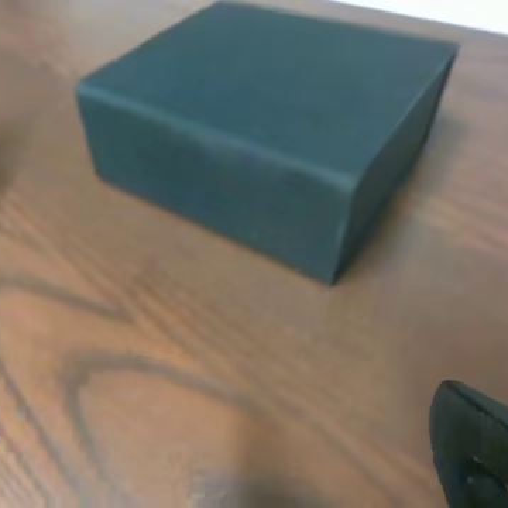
Forward distance along the gripper's pointing direction, fingertips to the dark teal matte cardboard box near (258, 117) (inches)? Answer in a sentence.
Along the tool axis, the dark teal matte cardboard box near (258, 117) sits beyond the tool tip by 7.9 inches.
Is the dark teal matte cardboard box near (258, 117) sitting left or right of the fingertips? Answer in a sentence.
To bring the tool in line with the dark teal matte cardboard box near (258, 117), nudge it right.
